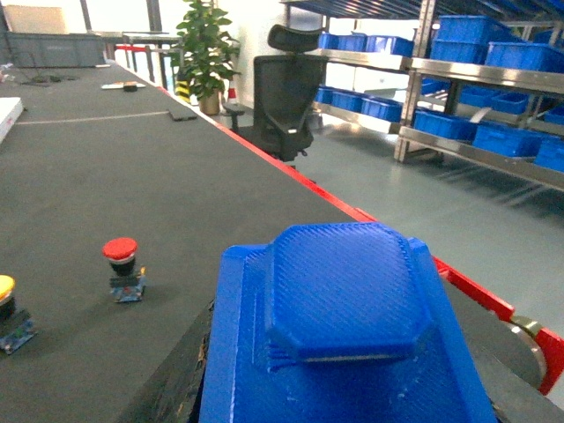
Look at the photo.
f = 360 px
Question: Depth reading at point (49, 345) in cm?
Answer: 38.6 cm.

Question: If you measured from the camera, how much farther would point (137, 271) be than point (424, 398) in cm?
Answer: 37.7 cm.

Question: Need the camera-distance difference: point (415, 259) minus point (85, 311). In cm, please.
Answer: -35.9 cm.

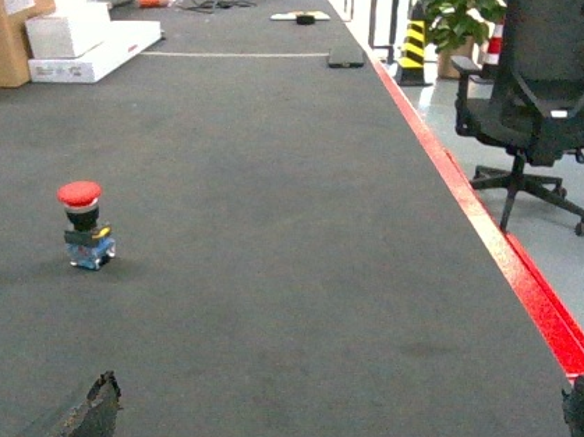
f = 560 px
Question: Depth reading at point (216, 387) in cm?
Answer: 39.7 cm.

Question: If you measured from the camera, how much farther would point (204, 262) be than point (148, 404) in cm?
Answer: 17.6 cm.

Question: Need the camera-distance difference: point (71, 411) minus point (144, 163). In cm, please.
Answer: -72.1 cm.

